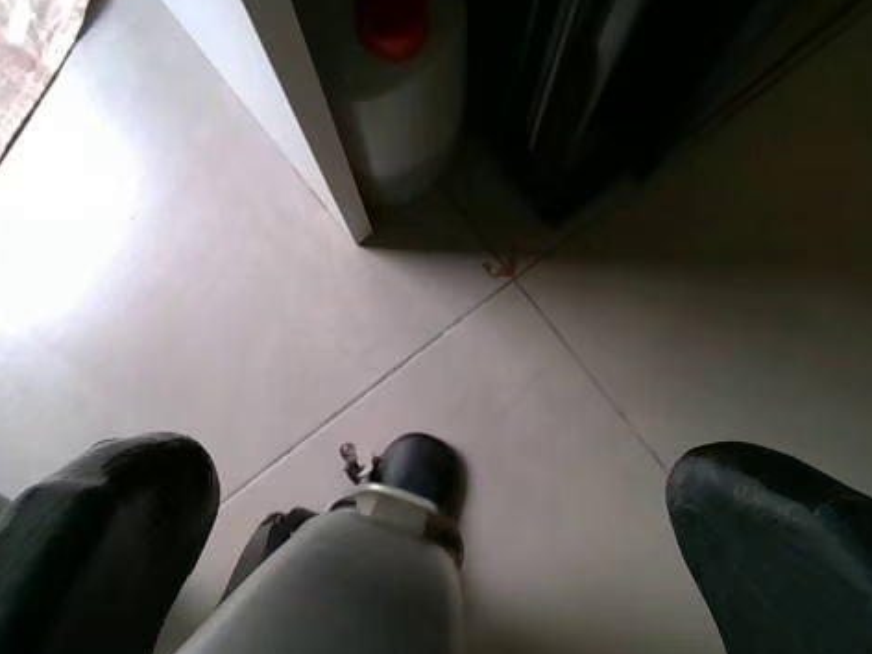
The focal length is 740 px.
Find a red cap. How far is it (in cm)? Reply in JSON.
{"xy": [388, 45], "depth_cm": 41.6}
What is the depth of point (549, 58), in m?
0.441
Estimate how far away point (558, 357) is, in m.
0.628
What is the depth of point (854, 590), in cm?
6.7
